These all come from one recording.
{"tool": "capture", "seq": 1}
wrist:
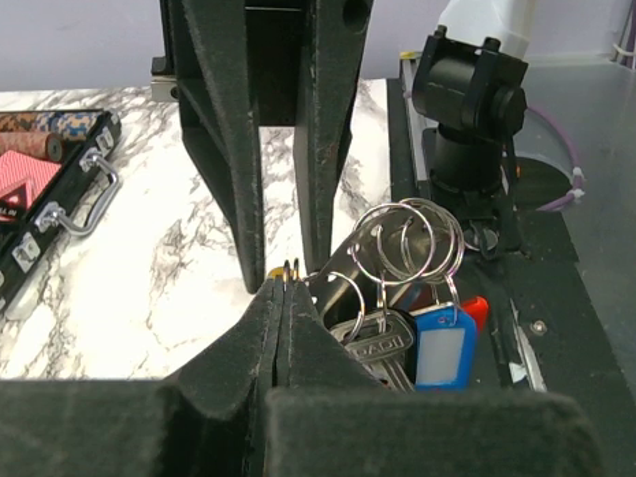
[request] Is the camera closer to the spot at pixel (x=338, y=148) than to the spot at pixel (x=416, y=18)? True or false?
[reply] true
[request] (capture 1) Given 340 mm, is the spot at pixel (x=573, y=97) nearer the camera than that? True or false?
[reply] false
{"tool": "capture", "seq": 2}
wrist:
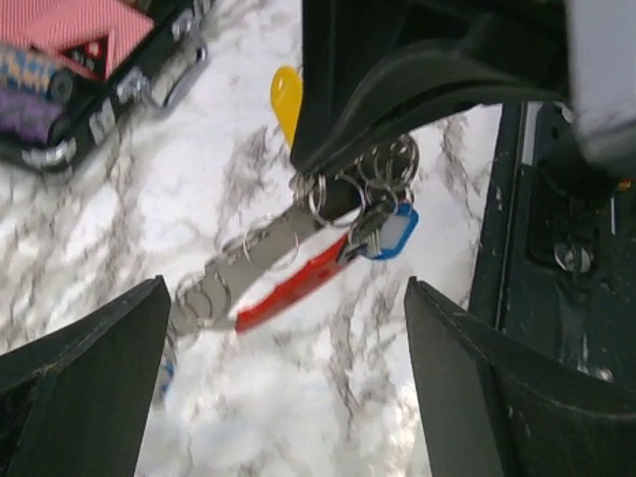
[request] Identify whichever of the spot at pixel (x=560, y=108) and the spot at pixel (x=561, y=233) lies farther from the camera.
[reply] spot at pixel (x=560, y=108)
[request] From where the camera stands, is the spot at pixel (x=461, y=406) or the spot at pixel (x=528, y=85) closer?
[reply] spot at pixel (x=461, y=406)
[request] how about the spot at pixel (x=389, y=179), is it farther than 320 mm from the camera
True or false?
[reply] false
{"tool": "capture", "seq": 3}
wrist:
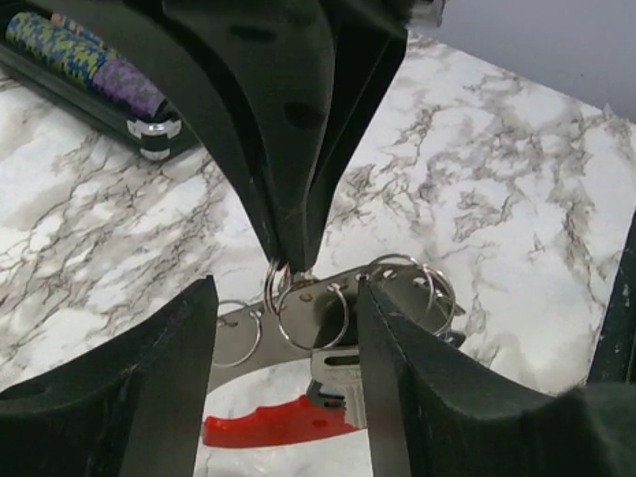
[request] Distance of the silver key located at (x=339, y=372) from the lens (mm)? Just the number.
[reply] 180
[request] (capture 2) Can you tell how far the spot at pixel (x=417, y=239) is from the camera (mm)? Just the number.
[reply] 438
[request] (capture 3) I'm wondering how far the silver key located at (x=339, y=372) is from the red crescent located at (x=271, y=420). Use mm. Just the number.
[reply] 57
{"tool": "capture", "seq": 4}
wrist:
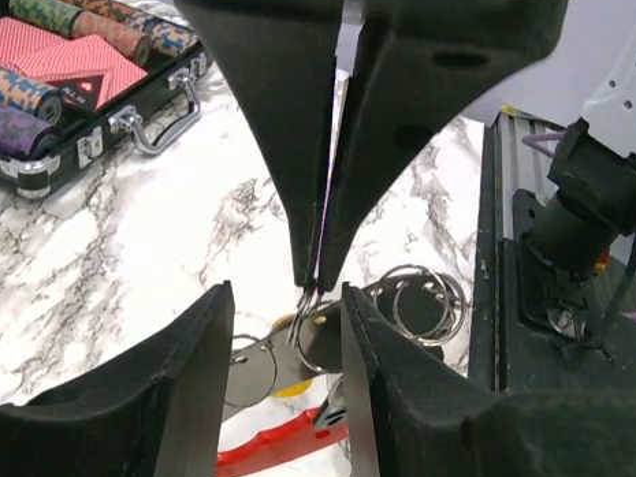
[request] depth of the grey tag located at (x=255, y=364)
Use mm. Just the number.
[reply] 178
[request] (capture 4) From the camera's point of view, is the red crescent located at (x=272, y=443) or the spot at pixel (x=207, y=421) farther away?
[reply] red crescent located at (x=272, y=443)
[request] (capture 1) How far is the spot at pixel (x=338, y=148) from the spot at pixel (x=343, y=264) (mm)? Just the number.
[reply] 34
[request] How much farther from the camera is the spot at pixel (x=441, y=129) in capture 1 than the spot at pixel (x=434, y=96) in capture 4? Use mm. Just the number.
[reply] 406
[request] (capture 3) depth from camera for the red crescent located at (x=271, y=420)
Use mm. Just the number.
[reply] 221
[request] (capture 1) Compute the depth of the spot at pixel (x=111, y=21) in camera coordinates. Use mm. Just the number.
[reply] 739
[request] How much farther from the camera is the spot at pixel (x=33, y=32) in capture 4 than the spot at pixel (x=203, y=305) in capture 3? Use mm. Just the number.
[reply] 379
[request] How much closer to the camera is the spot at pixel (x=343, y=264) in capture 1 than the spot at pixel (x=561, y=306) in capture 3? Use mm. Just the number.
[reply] 221
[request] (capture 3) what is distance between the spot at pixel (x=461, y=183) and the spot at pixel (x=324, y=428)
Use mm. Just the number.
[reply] 301
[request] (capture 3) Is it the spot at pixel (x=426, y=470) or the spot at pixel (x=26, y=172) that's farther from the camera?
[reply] spot at pixel (x=26, y=172)
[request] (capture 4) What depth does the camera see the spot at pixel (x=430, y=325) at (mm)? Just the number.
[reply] 170
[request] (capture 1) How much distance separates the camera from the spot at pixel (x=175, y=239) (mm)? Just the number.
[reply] 505
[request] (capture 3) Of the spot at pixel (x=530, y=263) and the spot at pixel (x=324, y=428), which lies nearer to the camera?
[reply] spot at pixel (x=324, y=428)
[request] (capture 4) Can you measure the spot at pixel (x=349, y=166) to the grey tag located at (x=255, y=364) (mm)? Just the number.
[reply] 89
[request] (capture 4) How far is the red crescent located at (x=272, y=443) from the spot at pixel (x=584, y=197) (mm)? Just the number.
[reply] 329
